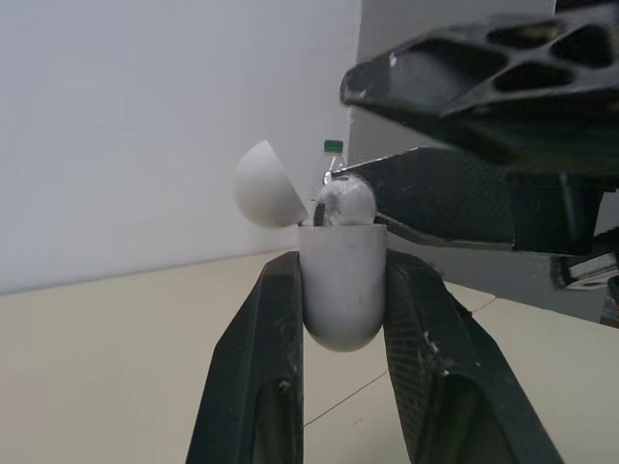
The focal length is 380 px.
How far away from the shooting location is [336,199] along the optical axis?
0.08 meters

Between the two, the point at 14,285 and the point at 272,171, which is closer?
the point at 272,171

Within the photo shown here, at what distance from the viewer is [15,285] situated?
0.47 meters

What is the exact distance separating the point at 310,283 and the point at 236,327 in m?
0.02

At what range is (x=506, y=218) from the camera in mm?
96

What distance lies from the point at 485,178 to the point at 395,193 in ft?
0.07

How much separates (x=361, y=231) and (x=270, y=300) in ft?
0.08

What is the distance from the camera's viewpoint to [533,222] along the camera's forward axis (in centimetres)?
9.6

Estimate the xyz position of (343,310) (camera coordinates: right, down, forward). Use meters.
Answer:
(0.007, 0.016, 0.078)

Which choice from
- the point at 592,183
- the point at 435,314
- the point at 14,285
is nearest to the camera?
the point at 435,314

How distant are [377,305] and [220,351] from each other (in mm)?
35

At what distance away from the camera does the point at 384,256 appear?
3.32 inches

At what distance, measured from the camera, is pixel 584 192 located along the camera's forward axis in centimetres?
9.2

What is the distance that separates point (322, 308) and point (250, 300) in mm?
16

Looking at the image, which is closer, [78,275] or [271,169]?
[271,169]

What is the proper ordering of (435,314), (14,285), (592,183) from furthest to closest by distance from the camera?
(14,285) → (592,183) → (435,314)

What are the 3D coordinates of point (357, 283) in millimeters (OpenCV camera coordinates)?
(10, 10, 77)

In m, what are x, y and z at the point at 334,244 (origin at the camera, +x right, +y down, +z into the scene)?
(0.005, 0.002, 0.078)

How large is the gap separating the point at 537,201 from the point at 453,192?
0.02 metres

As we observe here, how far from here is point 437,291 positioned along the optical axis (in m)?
0.07

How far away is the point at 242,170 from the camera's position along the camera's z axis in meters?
0.09

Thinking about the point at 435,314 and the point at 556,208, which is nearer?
the point at 435,314

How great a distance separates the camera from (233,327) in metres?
0.07
